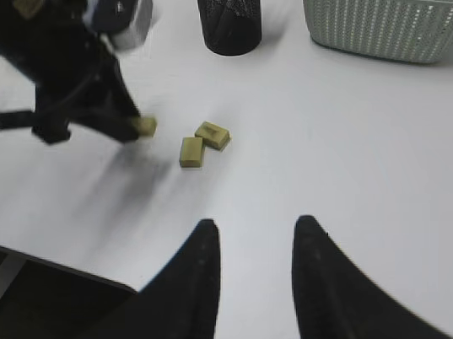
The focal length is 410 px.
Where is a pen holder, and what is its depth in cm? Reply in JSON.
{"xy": [230, 16], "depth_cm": 47.0}
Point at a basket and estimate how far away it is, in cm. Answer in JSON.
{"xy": [386, 21], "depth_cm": 43.9}
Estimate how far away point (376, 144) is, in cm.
40.8
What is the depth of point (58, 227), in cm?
36.8
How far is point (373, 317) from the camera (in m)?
0.072
